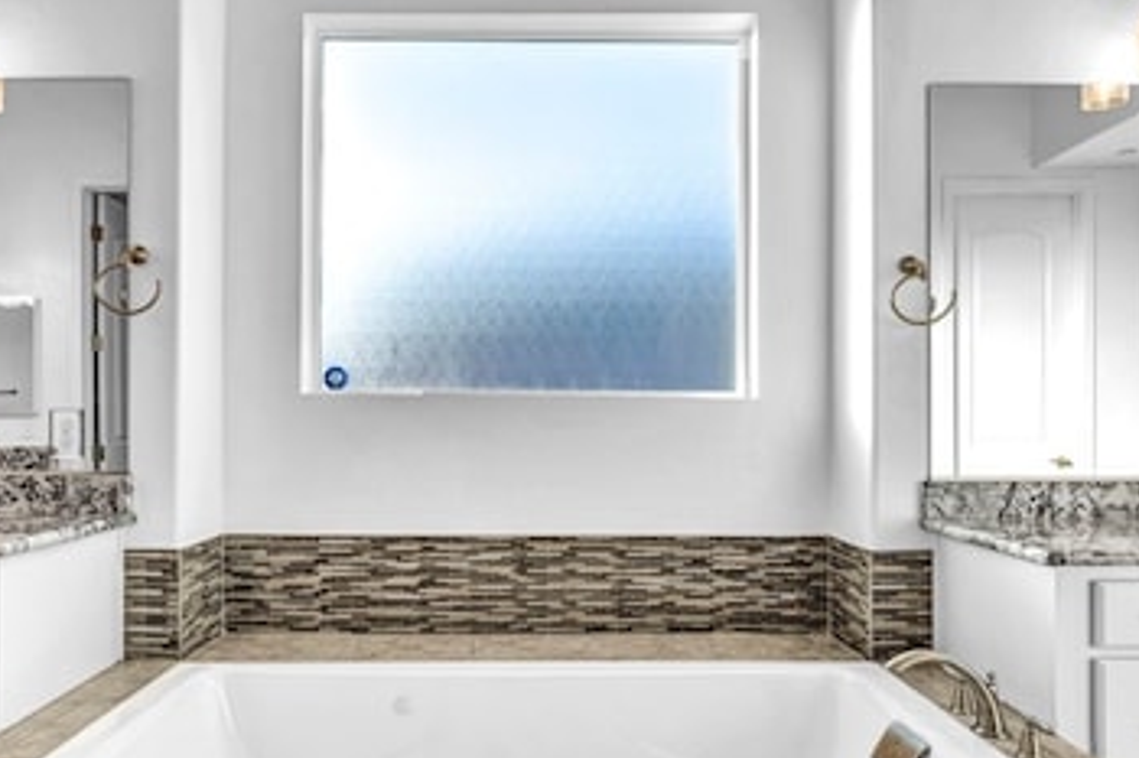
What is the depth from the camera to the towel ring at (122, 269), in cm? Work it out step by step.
Opposite edges: (129, 245), (129, 319)
Actual span across the view: about 17.4 cm
Apparent span = 319 - 245 = 74 px
Focal length: about 1180 px
Distance from the camera = focal length * actual span / apparent span = 1180 * 17.4 / 74 = 277.5 cm
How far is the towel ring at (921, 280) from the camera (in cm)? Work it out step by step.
Opposite edges: (915, 255), (915, 328)
Actual span across the view: about 17.3 cm
Apparent span = 328 - 255 = 73 px
Distance from the camera = focal length * actual span / apparent span = 1180 * 17.3 / 73 = 279.6 cm
